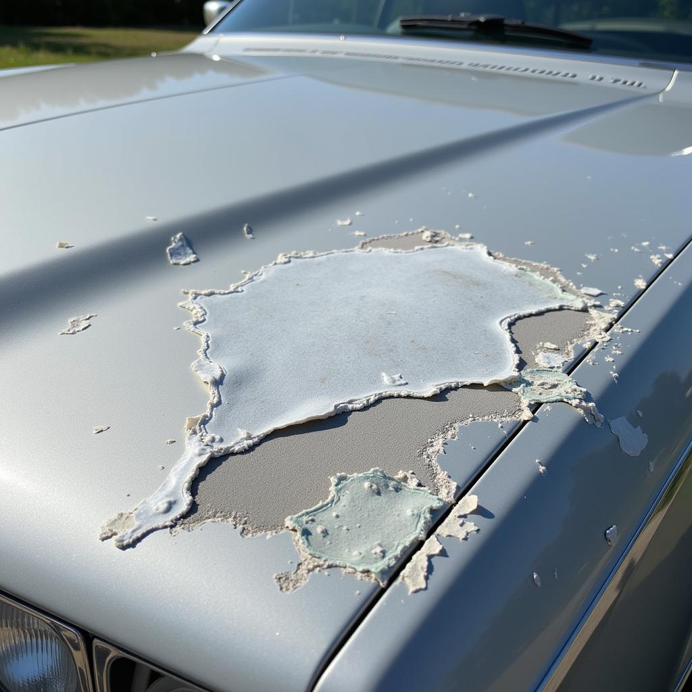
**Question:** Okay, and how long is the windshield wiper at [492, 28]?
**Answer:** 1.3 ft

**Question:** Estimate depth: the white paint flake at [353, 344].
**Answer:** 4.4 ft

